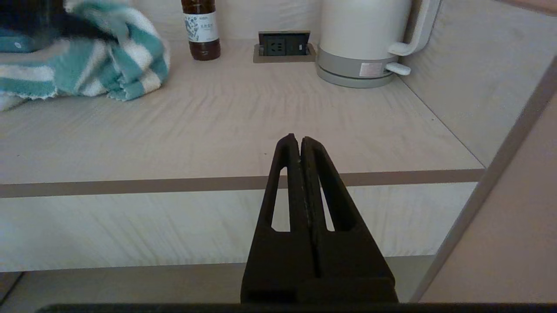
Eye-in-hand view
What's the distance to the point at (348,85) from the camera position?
Estimated at 43.7 cm.

